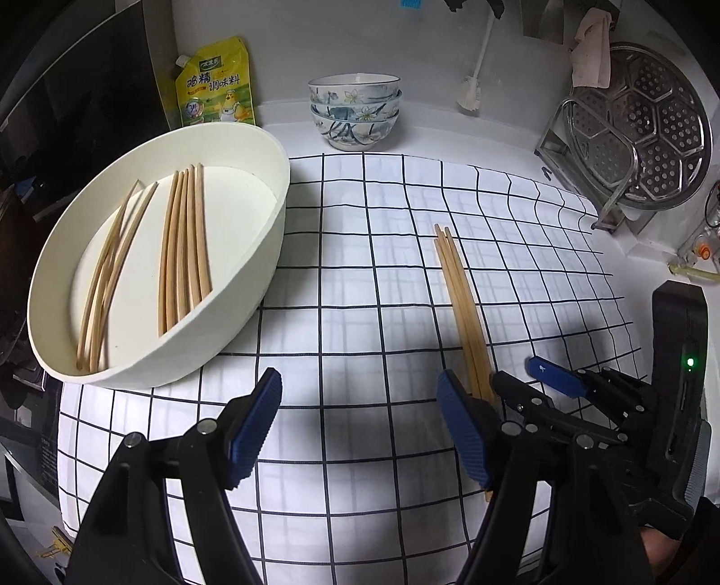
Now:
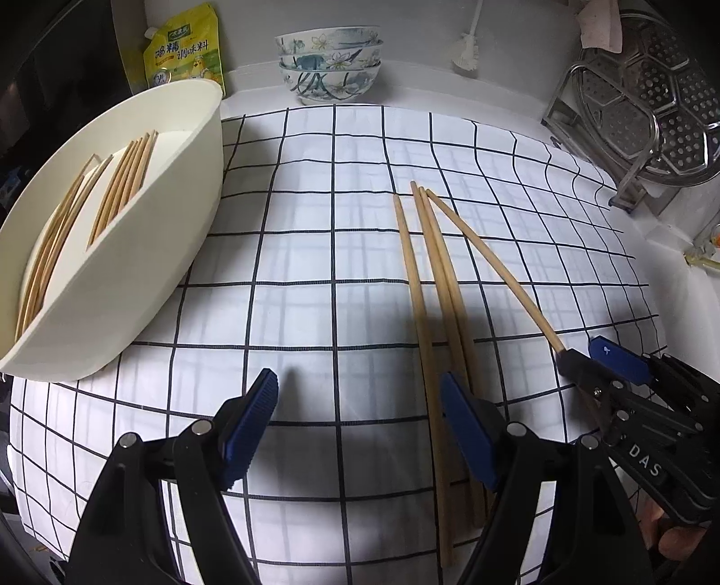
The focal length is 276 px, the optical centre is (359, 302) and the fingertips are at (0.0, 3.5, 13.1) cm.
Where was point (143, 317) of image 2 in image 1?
[234, 334]
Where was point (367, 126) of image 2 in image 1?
[391, 173]
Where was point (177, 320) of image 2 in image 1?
[258, 335]
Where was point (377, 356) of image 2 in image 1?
[413, 357]
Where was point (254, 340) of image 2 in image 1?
[325, 349]
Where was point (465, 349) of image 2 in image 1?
[473, 355]
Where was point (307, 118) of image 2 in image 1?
[341, 164]
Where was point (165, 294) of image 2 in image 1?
[250, 315]
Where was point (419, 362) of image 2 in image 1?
[442, 363]
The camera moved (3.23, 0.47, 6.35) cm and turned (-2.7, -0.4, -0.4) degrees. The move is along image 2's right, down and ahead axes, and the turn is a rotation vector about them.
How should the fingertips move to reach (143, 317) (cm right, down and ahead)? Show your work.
Same point in image 1: (234, 334)
Lens distortion: too large to triangulate
Depth ~ 11.9 cm
Right of the camera ~ -12.0 cm
Down from the camera ~ 0.9 cm
Offset = (right, down, depth) - fingertips = (-12.0, 0.9, 11.9) - (0.0, 3.5, 13.1) = (-12.0, -2.6, -1.2) cm
Between the fingers? no
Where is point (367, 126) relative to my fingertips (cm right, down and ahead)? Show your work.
Same point in image 1: (391, 173)
Lens distortion: too large to triangulate
Depth ~ 22.5 cm
Right of the camera ~ 0.7 cm
Down from the camera ~ -16.8 cm
Offset = (right, down, depth) - fingertips = (0.7, -16.8, 22.5) - (0.0, 3.5, 13.1) = (0.7, -20.3, 9.4) cm
Between the fingers? no
